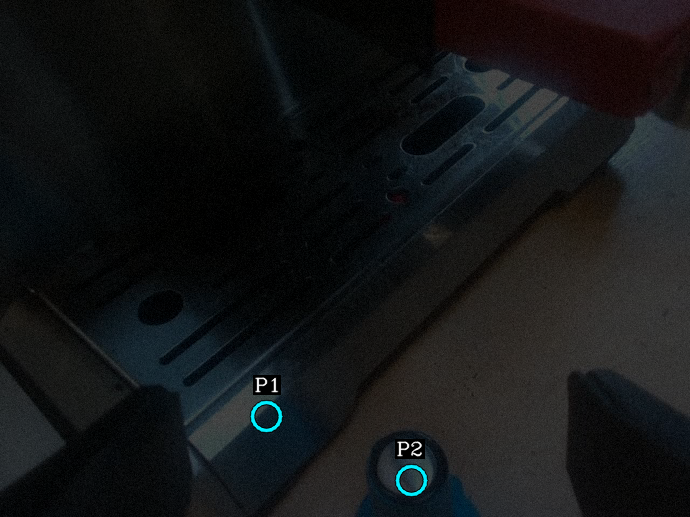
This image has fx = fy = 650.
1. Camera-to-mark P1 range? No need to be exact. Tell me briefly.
About 9 in.
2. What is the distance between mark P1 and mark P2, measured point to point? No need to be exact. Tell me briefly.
About 3 in, straight-line.
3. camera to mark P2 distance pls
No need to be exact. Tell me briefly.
Looks like 8 in.
